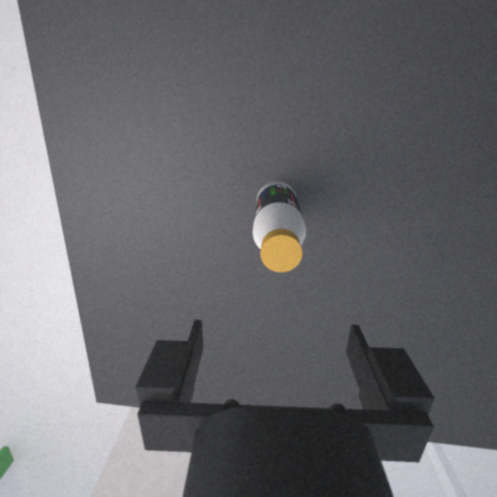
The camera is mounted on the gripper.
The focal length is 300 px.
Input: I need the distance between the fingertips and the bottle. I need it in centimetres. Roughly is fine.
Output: ~10 cm.
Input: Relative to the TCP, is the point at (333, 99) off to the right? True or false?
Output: True.
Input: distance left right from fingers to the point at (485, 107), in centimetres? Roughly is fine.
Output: Right: 21 cm.
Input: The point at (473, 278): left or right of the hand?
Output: Right.
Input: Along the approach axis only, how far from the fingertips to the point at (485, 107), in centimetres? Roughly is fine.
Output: ~20 cm.
